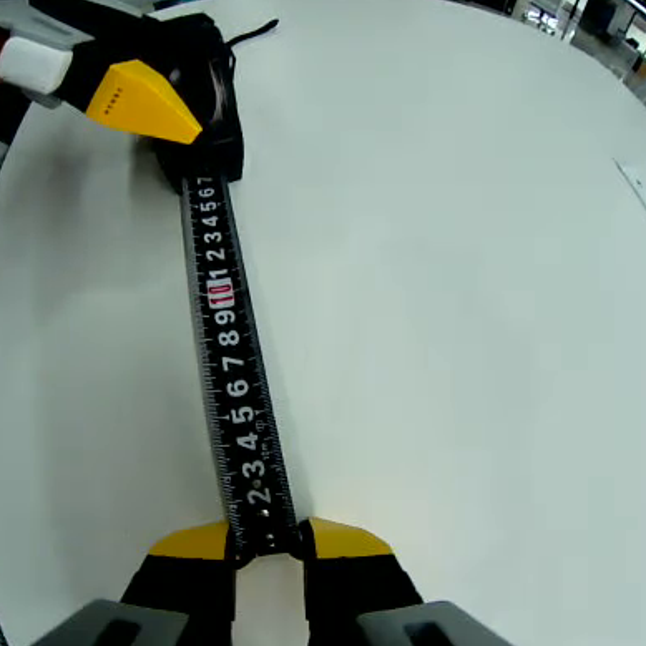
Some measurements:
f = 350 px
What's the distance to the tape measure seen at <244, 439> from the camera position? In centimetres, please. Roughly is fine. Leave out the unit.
12

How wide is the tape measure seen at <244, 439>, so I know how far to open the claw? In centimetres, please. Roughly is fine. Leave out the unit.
2

